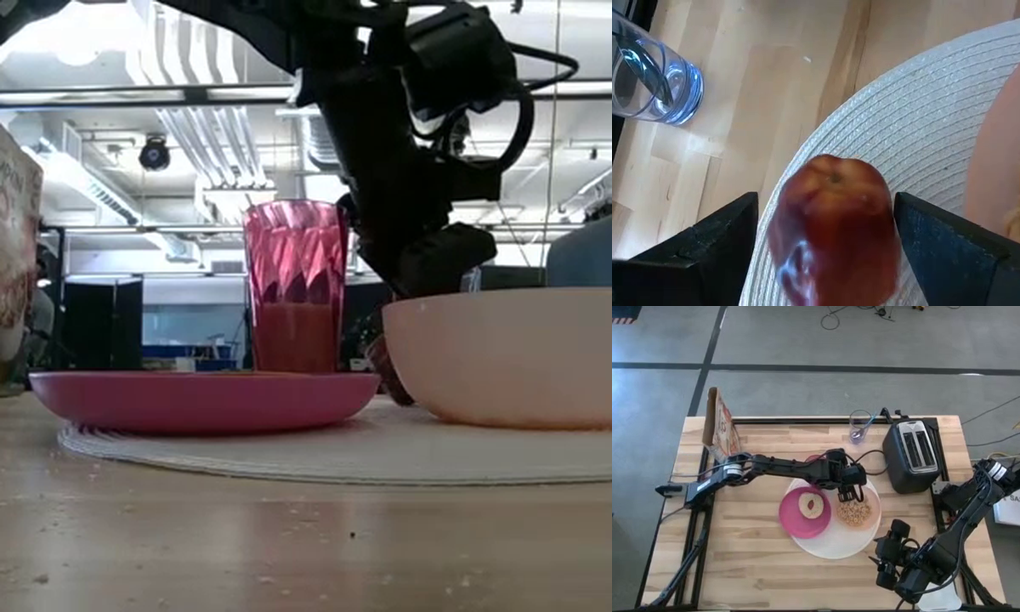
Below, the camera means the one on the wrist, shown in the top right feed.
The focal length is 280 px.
Query: what is distance of the red apple located at (x=835, y=228) to the camera
(Unit: inches) Use a full sentence.
Result: The distance between the lens and the red apple located at (x=835, y=228) is 3.8 in.
Query: Need to know how much deeper the spot at (x=784, y=137) is than the spot at (x=907, y=280). (Unit: inches) Use a full sentence.
Result: The range offset of the spot at (x=784, y=137) beyond the spot at (x=907, y=280) is 1.8 in.
Query: In terms of depth, which comes first from the camera: the large round white plate located at (x=928, y=102) or the spot at (x=781, y=243)? Use a full sentence.
Result: Between the spot at (x=781, y=243) and the large round white plate located at (x=928, y=102), the nearer to the camera turns out to be the spot at (x=781, y=243).
Query: How far does the camera sit from the spot at (x=664, y=150)? (Unit: inches) Use a full sentence.
Result: From the lens, the spot at (x=664, y=150) is about 9.7 in away.
Query: Tell me the distance from the viewpoint to the spot at (x=615, y=233). (Unit: inches) Use a full sentence.
Result: From the viewpoint of this photo, the spot at (x=615, y=233) is 10.0 in away.
Query: Let me know whether the spot at (x=650, y=24) is farther from the camera than 5 in.
Result: yep
